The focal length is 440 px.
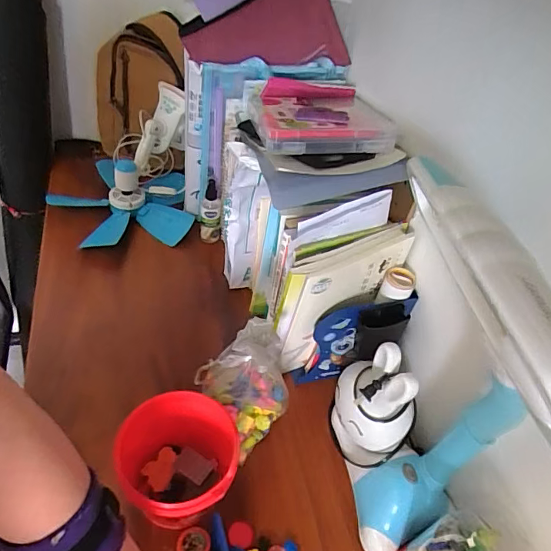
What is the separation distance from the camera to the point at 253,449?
639 mm

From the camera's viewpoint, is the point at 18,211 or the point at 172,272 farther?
the point at 18,211

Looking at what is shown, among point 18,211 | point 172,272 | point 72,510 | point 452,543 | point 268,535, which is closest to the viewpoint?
point 72,510

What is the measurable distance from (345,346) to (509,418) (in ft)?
0.901

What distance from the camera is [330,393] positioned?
0.709 m

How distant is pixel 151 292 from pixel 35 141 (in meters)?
0.447

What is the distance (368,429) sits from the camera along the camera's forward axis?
582 millimetres

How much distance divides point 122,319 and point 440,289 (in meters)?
0.577

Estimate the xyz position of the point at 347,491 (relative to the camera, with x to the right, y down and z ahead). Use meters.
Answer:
(0.101, 0.302, 0.621)

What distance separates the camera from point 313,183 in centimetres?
58.7

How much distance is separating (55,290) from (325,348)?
54.7 cm

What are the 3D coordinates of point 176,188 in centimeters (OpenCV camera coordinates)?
(-21.8, -19.1, 97.9)

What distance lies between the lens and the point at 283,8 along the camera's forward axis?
2.140 ft

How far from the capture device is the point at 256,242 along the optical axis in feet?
2.635

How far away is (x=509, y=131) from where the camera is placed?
1202 millimetres

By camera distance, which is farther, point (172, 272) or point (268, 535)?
point (172, 272)

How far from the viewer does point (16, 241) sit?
1.060 m

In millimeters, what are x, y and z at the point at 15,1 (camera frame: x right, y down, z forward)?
(-489, -513, 833)

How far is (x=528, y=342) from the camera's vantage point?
259 mm

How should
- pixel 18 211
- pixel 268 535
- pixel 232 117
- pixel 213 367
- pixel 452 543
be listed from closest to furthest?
pixel 452 543 → pixel 268 535 → pixel 213 367 → pixel 232 117 → pixel 18 211

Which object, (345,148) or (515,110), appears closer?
(345,148)

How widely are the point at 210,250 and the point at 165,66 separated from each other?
0.430 meters

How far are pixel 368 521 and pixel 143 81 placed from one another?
949 mm
